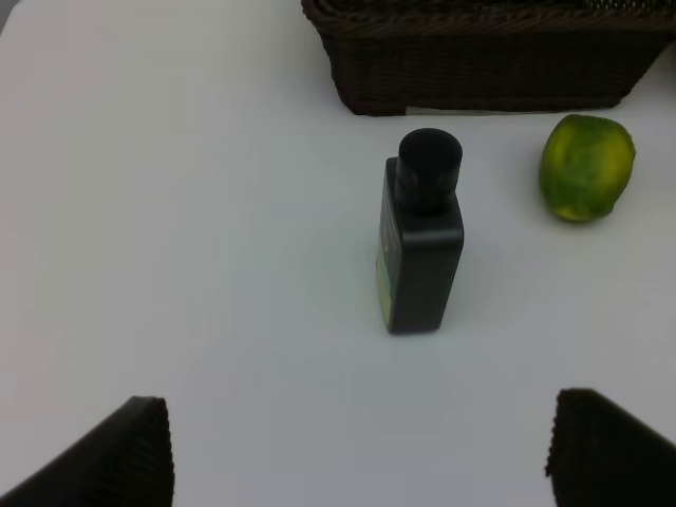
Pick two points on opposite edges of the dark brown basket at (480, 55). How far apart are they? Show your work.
Actual size ≈ 24.2 cm
Edges: (330, 57), (655, 57)
Size in the image = 655 − 330 = 325 px
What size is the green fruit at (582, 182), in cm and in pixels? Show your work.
Actual size ≈ 7.7 cm
Edges: (574, 221), (597, 117)
Size in the image = √((597 − 574)² + (221 − 117)²) = 107 px
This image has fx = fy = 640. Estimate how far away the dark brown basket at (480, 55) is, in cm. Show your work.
Distance from the camera = focal length × actual size / size in the image = 640 × 24.2 / 325 = 47.7 cm
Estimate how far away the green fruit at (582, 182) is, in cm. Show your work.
Distance from the camera = focal length × actual size / size in the image = 640 × 7.7 / 107 = 46.1 cm
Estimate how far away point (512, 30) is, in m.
0.443
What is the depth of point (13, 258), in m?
0.442
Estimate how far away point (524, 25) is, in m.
0.441
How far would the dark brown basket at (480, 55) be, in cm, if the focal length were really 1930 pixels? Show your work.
Distance from the camera = focal length × actual size / size in the image = 1930 × 24.2 / 325 = 143.7 cm
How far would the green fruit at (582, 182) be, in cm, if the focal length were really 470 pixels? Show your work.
Distance from the camera = focal length × actual size / size in the image = 470 × 7.7 / 107 = 33.8 cm
